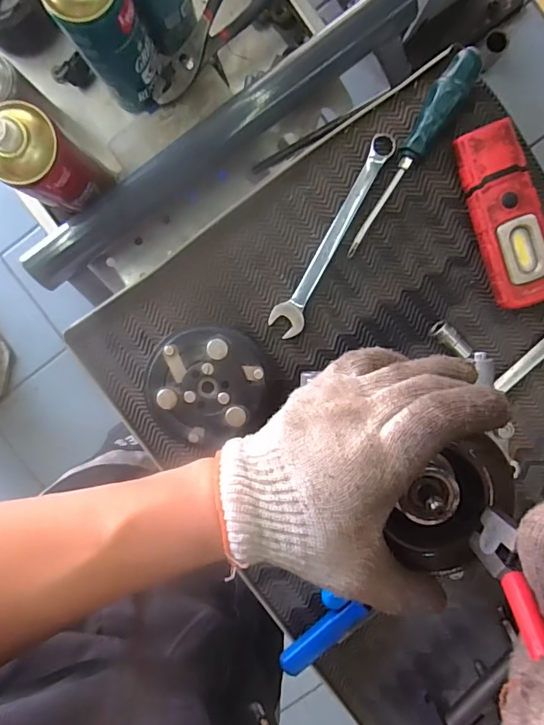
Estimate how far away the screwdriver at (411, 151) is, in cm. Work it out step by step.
Edges: (481, 64), (348, 251)
Real span across the line of sight ≈ 20.2 cm
Span in the image = √((481 − 348)² + (251 − 64)²) = 229 px
Focal length ≈ 470 px
Distance from the camera = focal length × real span ÷ span in the image = 470 × 20.2 ÷ 229 = 41.5 cm
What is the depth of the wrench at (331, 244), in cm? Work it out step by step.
Edges: (387, 134), (282, 338)
Real span across the line of sight ≈ 21.3 cm
Span in the image = √((387 − 282)² + (338 − 134)²) = 229 px
Distance from the camera = focal length × real span ÷ span in the image = 470 × 21.3 ÷ 229 = 43.7 cm
